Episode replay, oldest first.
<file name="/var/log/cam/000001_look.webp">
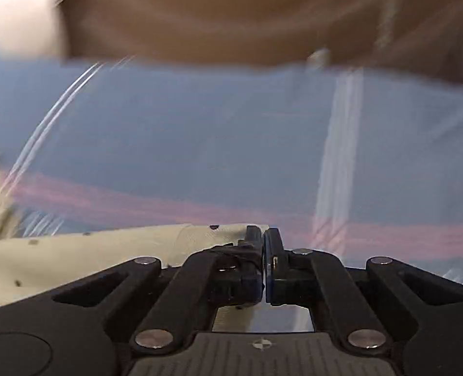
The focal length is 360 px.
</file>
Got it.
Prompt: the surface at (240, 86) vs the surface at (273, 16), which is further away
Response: It's the surface at (273, 16).

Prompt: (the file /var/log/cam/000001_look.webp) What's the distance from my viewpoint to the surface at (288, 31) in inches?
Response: Depth: 36.6 inches.

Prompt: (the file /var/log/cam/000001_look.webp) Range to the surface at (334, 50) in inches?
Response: Roughly 37.0 inches.

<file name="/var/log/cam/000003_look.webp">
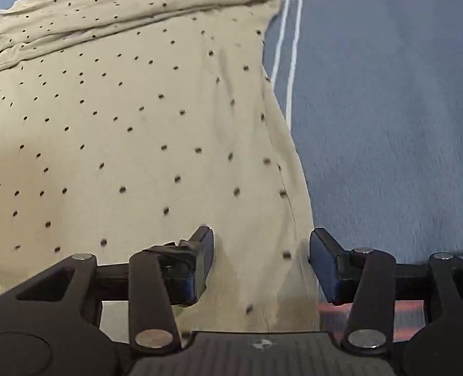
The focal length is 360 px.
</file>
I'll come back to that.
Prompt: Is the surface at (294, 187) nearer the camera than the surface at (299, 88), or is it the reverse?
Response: The surface at (294, 187) is nearer.

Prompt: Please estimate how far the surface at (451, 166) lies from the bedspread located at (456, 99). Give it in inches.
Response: Just about 2.1 inches.

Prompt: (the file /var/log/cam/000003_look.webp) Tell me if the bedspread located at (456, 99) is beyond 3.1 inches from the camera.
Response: Yes.

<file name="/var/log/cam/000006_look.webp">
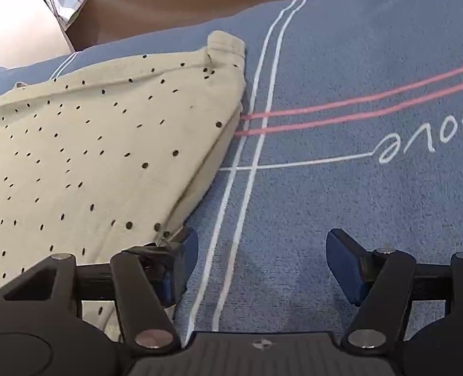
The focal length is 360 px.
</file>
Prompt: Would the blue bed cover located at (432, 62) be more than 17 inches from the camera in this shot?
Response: No.

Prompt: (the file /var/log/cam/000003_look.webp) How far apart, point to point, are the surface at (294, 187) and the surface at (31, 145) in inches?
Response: approx 8.4 inches

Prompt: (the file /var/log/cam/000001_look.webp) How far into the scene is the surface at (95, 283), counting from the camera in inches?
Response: I'd estimate 3.1 inches.

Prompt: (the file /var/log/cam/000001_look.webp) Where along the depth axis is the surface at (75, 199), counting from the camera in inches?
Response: Roughly 11.7 inches from the viewpoint.

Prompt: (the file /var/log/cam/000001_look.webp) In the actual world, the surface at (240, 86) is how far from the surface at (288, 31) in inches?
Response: The distance is about 26.6 inches.

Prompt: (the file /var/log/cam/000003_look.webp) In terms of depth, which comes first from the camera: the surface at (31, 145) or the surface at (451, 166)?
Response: I'd say the surface at (451, 166).

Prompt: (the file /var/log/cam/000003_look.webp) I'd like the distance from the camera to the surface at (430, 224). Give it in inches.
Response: 6.2 inches from the camera.

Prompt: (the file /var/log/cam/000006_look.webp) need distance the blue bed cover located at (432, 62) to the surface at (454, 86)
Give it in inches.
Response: Straight line: 1.1 inches.

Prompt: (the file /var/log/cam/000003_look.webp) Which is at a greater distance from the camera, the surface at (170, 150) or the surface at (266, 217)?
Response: The more distant is the surface at (170, 150).

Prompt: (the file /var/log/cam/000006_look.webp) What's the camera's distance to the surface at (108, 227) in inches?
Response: The depth is 8.7 inches.

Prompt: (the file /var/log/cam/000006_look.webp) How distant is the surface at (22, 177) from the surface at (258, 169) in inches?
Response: 9.1 inches

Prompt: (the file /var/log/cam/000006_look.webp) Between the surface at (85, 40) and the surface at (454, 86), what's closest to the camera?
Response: That's the surface at (454, 86).

